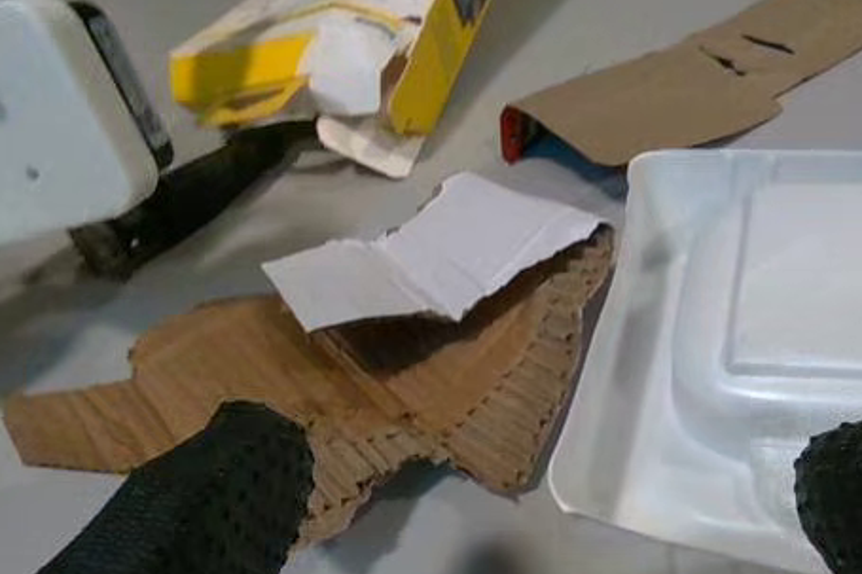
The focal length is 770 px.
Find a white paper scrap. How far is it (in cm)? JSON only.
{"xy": [480, 233], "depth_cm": 18.0}
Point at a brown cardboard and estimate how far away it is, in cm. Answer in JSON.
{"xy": [700, 91], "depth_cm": 24.1}
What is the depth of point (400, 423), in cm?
16.0
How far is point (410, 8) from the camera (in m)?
0.247
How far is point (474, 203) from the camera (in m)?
0.192
